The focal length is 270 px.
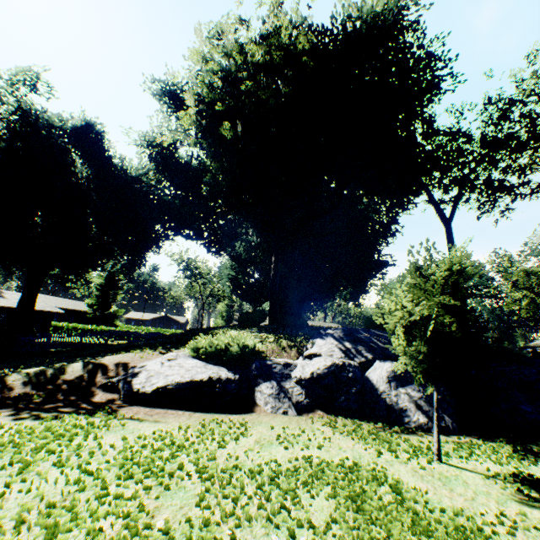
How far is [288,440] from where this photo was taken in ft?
20.6

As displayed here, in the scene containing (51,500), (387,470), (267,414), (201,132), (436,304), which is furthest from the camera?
(201,132)

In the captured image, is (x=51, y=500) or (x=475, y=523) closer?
(x=51, y=500)

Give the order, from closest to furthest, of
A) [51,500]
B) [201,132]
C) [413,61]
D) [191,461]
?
[51,500]
[191,461]
[413,61]
[201,132]

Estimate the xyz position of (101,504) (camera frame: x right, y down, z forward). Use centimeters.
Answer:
(-220, 306, 353)

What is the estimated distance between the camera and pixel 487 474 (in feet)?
18.3

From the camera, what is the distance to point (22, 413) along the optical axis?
6.40 m

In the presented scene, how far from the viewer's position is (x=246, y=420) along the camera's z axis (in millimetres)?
7508

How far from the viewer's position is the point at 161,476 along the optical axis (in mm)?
4297

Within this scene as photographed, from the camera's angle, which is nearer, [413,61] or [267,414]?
[267,414]

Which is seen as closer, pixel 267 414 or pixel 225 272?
pixel 267 414

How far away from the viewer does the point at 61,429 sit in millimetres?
5477

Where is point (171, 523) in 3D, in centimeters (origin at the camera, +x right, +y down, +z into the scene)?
(-122, 314, 334)

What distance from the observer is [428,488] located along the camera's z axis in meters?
4.81

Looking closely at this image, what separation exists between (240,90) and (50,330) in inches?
1731

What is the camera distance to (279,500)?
396 cm

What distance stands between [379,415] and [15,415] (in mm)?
9811

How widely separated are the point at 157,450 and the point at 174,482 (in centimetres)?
119

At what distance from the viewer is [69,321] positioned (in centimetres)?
5631

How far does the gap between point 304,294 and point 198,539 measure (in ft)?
134

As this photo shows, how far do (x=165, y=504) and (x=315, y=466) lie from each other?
2.75 m

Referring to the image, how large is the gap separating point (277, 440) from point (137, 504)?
3434mm

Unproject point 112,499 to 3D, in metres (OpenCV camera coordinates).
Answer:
(-2.15, 3.13, 3.69)
